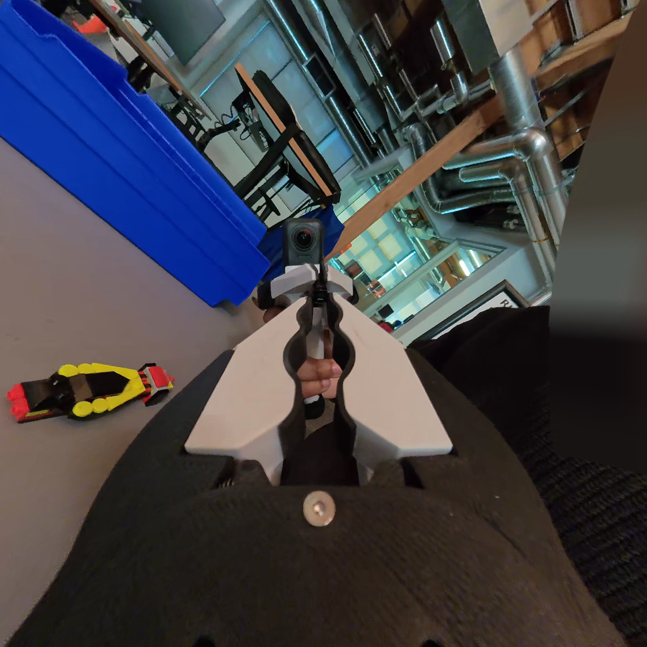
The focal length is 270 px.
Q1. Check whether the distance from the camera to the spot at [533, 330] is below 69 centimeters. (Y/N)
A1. Y

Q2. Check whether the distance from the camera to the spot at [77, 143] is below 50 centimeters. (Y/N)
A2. Y

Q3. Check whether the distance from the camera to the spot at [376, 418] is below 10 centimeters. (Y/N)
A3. Y

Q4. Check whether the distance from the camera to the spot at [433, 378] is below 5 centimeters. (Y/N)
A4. N

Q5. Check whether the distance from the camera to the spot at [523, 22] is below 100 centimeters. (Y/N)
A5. N

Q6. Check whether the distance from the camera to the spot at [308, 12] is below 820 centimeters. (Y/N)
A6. Y

